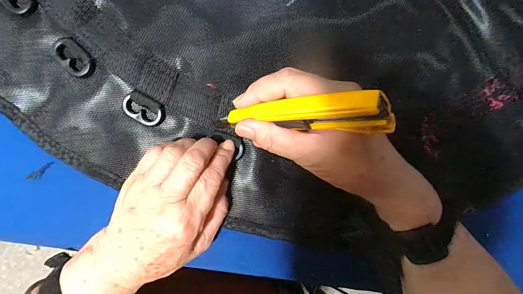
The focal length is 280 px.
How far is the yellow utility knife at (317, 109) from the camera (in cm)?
20.3
